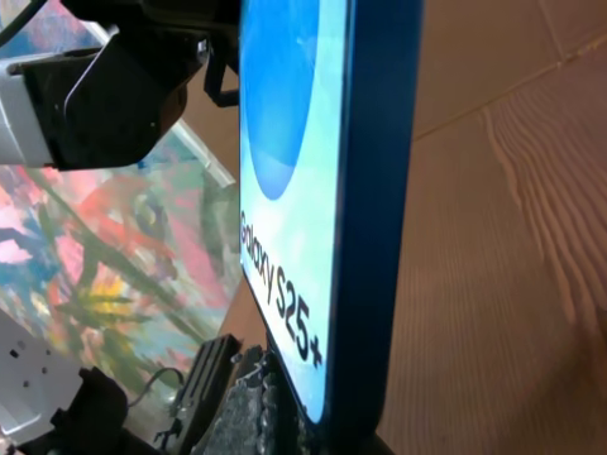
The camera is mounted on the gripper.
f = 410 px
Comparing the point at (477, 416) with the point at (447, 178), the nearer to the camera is the point at (477, 416).
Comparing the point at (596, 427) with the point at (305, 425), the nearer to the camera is the point at (305, 425).
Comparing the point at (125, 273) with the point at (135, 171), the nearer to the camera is the point at (135, 171).
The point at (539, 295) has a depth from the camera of 35.8 cm.
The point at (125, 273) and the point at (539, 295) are 105.6 cm apart.
